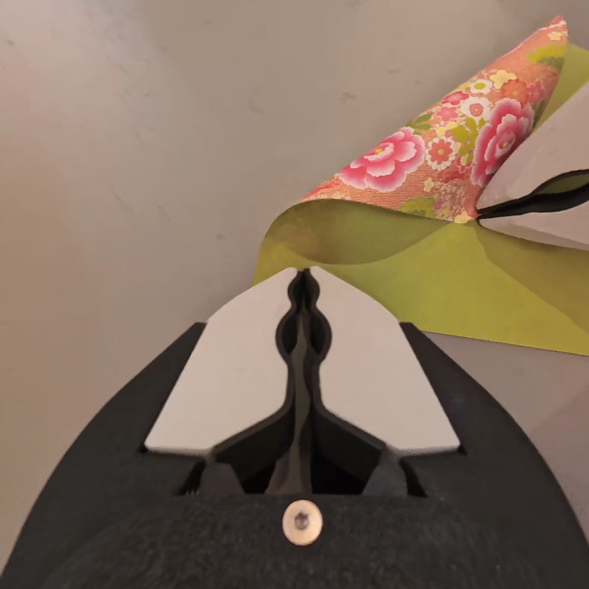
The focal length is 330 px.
**Question:** Give me the depth of the bare beige tabletop seen at <108, 117>. Answer in m. Use a full sentence.
**Answer:** The distance from the camera to the bare beige tabletop seen at <108, 117> comes out to 0.167 m.

**Question:** Give me the depth of point <287, 48>. Answer in m. Use a full sentence.
**Answer:** The distance from the camera to point <287, 48> comes out to 0.170 m.

**Question:** Give me the depth of point <569, 523>. Answer in m. Use a full sentence.
**Answer:** The distance from the camera to point <569, 523> comes out to 0.050 m.

**Question:** Give me the depth of point <43, 218>. Answer in m. Use a full sentence.
**Answer:** The distance from the camera to point <43, 218> comes out to 0.158 m.

